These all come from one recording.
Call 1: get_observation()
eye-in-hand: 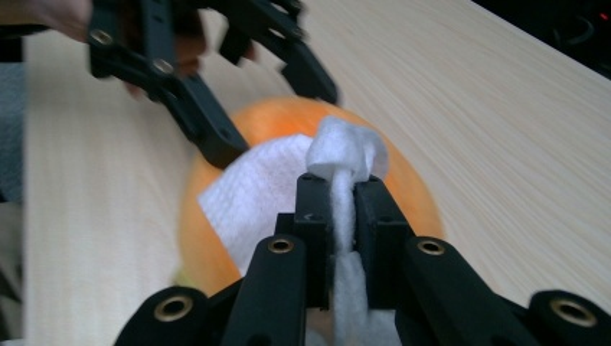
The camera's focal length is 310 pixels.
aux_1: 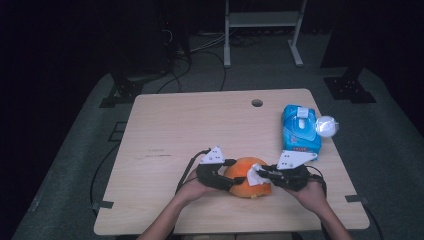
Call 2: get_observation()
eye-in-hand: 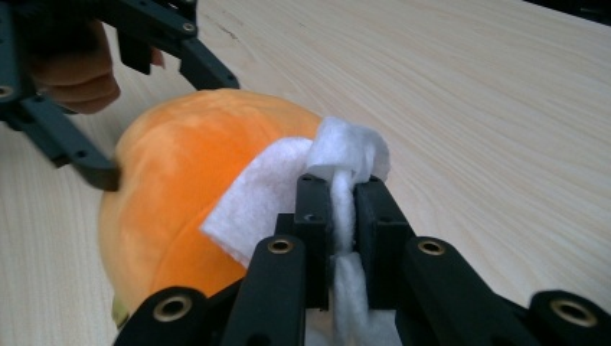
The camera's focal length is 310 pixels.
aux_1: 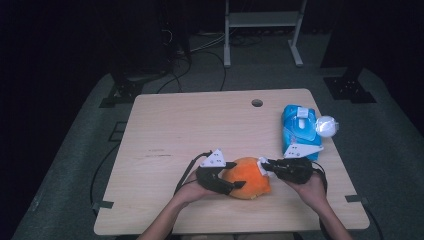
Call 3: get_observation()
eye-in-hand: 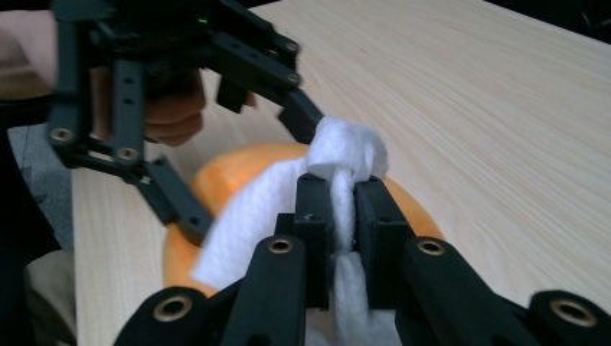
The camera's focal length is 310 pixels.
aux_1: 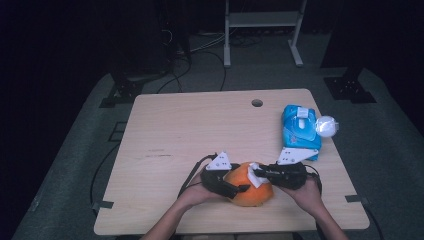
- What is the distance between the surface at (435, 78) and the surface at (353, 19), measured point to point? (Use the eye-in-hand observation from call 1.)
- Roughly 0.149m.
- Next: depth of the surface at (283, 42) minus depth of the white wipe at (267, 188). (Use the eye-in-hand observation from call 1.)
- Roughly 0.082m.
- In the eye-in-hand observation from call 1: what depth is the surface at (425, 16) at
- Roughly 0.449m.
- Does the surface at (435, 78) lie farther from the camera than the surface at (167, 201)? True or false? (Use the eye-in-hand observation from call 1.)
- True.
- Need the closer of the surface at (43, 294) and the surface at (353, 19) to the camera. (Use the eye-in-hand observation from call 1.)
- The surface at (43, 294).
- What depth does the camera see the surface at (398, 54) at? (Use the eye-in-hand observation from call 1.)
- Roughly 0.374m.
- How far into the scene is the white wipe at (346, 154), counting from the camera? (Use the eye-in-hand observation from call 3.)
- Roughly 0.094m.
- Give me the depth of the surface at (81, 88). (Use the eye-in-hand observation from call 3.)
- Roughly 0.130m.
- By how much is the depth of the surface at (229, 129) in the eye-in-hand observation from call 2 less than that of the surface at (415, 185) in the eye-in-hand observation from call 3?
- 0.127m.
